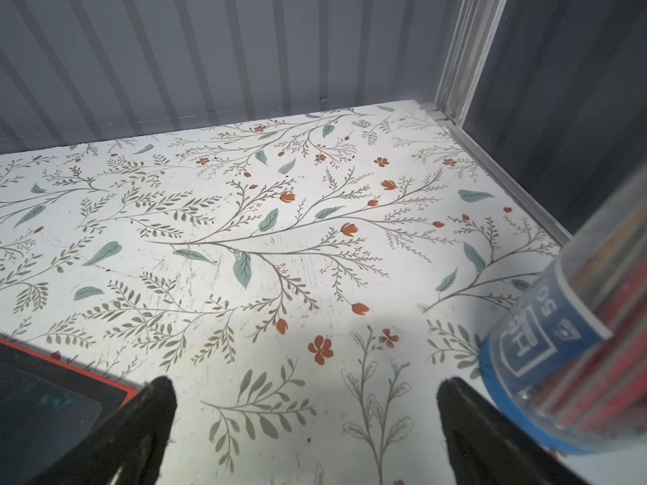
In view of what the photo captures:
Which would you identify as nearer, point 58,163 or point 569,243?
point 569,243

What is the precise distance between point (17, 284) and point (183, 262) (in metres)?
0.133

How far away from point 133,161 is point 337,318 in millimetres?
306

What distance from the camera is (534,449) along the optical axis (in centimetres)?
6.8

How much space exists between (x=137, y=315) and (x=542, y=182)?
43.8 centimetres

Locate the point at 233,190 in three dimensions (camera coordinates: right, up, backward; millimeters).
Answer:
(-97, 52, -284)

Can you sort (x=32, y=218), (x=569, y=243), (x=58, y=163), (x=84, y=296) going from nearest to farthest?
1. (x=569, y=243)
2. (x=84, y=296)
3. (x=32, y=218)
4. (x=58, y=163)

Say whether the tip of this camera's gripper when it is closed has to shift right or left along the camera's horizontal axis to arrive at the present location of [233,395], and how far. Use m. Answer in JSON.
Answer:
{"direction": "left", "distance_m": 0.050}

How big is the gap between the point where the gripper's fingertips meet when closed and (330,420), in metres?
0.075

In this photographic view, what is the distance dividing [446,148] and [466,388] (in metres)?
0.305

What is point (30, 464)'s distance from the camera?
13.8 centimetres

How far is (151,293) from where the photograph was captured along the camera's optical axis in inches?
8.04

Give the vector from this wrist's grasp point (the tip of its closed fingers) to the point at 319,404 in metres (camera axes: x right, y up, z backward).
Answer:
(0.001, -0.039, -0.064)

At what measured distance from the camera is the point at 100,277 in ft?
0.699

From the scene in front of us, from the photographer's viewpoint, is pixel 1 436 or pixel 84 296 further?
pixel 84 296

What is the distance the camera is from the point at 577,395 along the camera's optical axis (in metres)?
0.128

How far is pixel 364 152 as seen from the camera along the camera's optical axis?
33.0 centimetres

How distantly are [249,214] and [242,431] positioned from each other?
0.166 meters

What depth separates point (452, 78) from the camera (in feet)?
1.364

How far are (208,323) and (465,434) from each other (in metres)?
0.163

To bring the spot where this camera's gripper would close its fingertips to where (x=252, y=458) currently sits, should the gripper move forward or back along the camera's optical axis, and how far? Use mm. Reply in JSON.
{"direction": "forward", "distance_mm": 48}

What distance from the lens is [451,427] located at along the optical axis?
93 millimetres

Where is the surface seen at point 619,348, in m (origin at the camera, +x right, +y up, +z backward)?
(0.109, -0.036, -0.107)

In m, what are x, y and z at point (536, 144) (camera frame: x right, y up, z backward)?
(0.255, 0.111, -0.338)

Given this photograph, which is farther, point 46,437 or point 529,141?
point 529,141

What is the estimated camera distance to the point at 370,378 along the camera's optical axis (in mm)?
170

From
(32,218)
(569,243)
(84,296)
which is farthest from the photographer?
(32,218)
